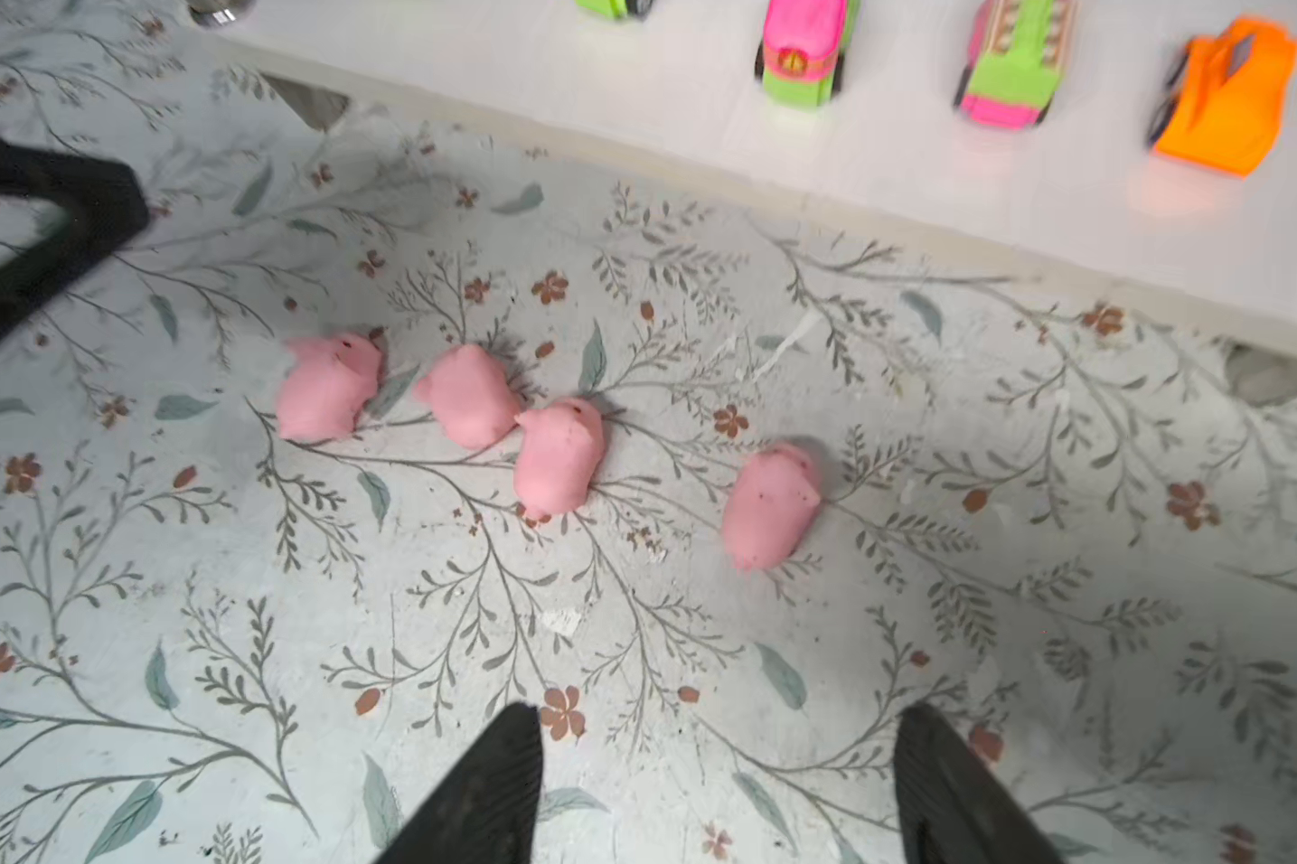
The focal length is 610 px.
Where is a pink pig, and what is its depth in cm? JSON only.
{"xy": [332, 381], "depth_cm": 25.3}
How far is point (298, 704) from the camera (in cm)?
23.9
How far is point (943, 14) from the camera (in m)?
0.230
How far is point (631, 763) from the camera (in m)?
0.222
